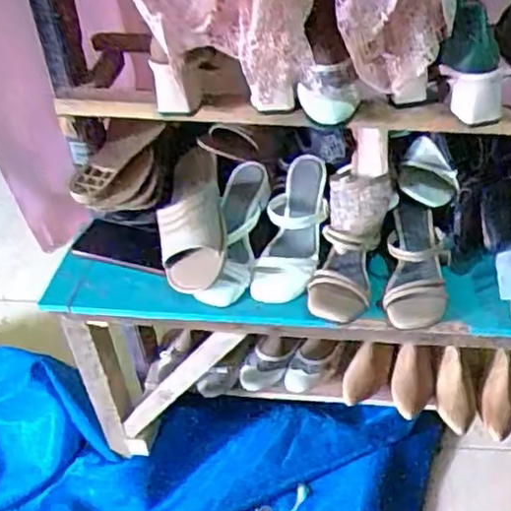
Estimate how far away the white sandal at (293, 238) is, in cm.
95.7
